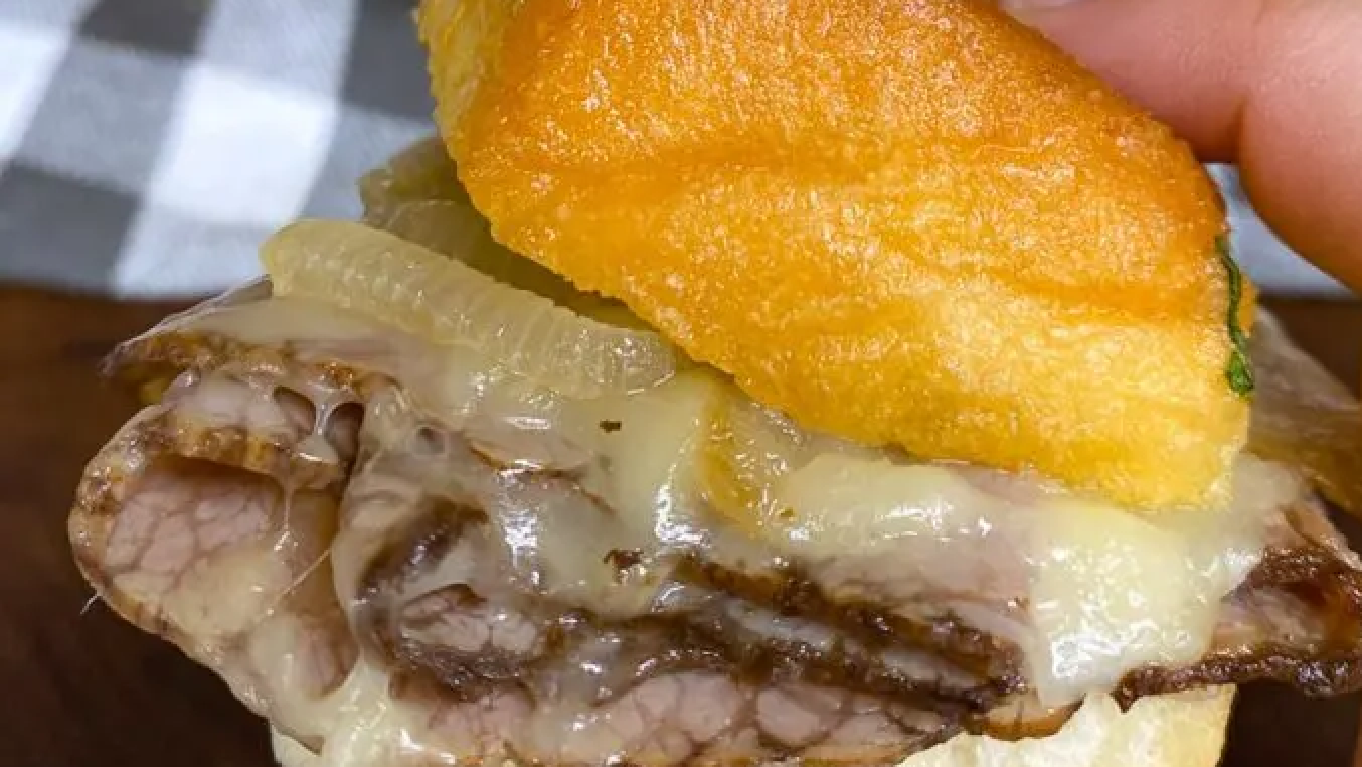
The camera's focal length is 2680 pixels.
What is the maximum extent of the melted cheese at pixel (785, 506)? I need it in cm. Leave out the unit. 7.1
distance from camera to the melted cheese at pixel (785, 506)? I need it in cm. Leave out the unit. 18.0
